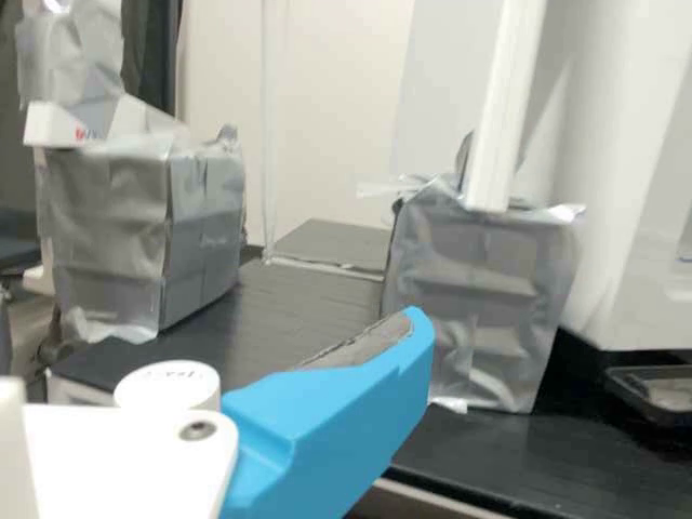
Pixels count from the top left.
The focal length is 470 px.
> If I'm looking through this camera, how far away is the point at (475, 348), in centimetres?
26.0 cm
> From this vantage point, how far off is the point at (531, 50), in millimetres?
231 mm
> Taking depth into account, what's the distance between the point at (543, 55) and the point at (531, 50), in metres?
0.095 m
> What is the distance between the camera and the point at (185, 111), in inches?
44.9 in
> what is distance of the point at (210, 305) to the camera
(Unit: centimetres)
36.5 cm
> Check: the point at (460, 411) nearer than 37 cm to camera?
yes
